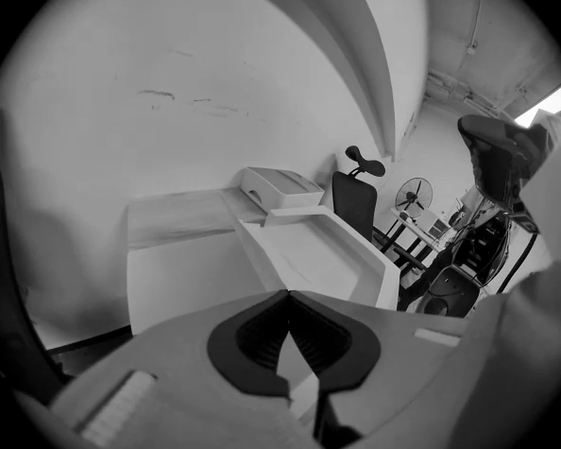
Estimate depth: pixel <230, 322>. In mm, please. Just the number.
63
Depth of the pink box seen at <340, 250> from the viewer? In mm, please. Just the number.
396
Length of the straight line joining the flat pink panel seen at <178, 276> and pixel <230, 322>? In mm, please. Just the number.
192
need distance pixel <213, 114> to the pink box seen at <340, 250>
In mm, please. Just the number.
514
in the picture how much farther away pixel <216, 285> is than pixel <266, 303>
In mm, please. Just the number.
124
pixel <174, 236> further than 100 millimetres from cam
yes
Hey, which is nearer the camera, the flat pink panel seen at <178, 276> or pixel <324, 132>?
flat pink panel seen at <178, 276>
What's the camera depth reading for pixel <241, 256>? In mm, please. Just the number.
271
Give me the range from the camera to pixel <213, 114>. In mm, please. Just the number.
298
